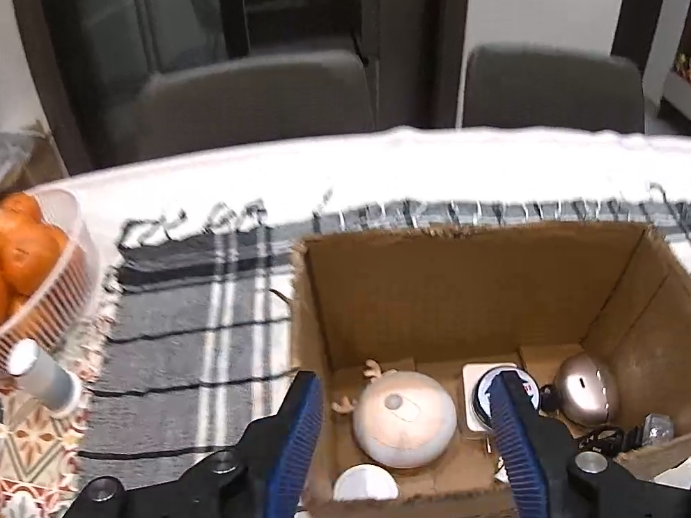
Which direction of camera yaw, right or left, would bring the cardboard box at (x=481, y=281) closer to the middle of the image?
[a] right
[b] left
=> a
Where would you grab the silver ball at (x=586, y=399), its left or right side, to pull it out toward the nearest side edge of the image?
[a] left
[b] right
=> b
